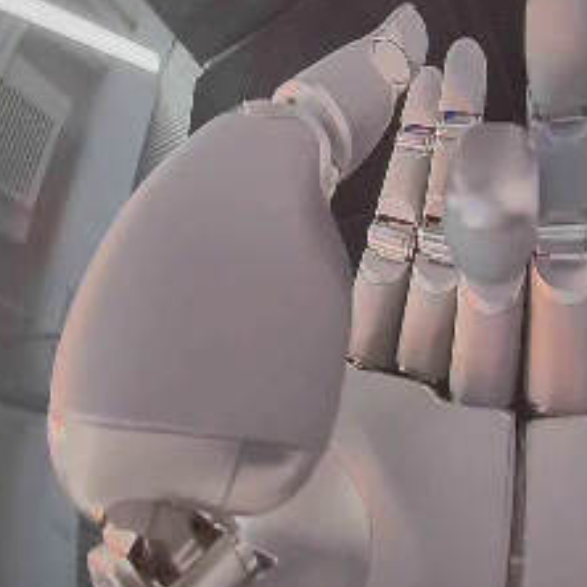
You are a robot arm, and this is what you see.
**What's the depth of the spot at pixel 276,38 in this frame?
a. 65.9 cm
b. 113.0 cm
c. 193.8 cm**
b

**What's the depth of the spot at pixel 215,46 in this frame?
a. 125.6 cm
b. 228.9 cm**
a

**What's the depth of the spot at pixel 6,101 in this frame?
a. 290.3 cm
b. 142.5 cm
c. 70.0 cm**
b

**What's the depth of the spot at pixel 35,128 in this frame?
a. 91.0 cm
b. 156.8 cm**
b

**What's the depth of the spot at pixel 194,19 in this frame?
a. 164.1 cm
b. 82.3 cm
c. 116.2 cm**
c

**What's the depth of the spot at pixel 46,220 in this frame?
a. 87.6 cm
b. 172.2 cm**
b

